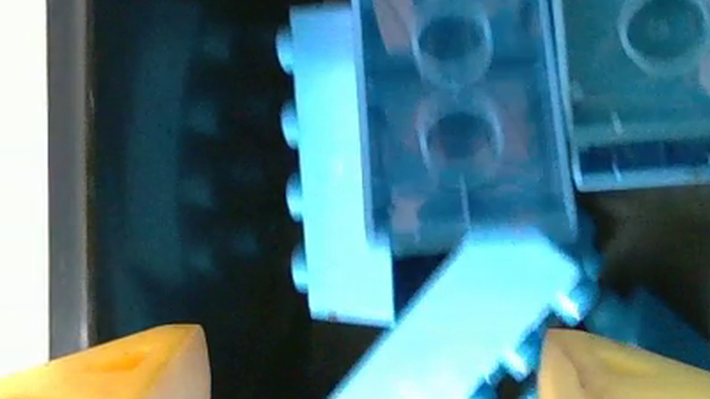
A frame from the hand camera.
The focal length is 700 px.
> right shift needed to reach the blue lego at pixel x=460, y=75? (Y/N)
Y
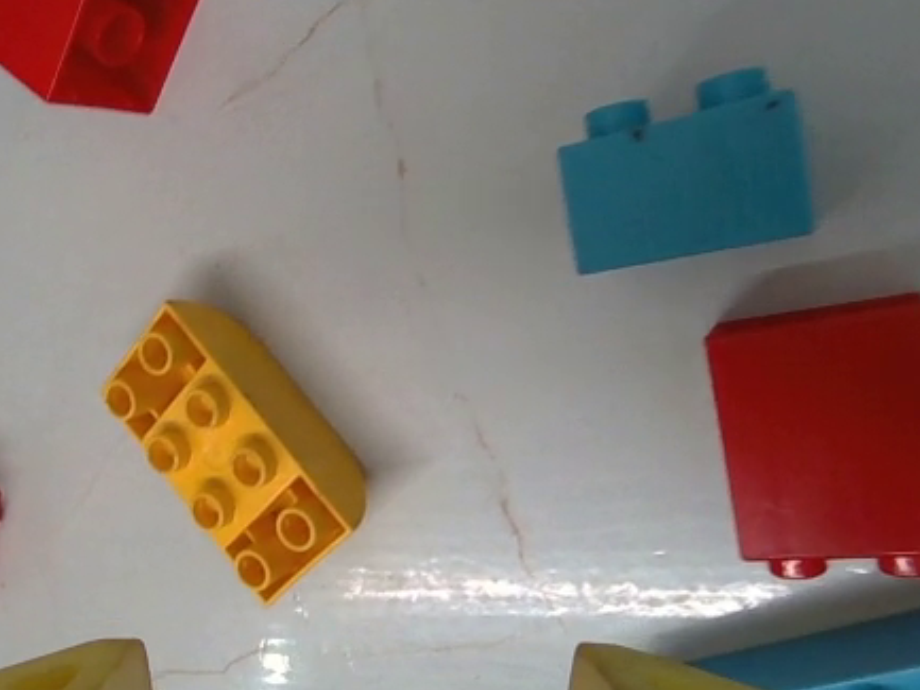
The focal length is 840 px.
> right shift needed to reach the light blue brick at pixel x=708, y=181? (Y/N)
Y
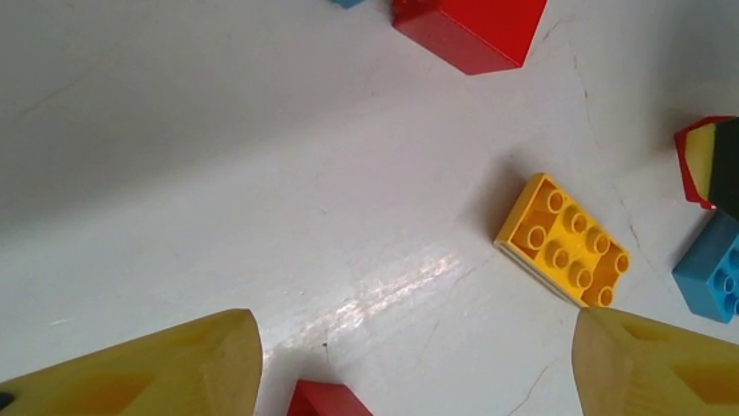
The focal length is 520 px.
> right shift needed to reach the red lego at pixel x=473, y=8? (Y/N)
Y
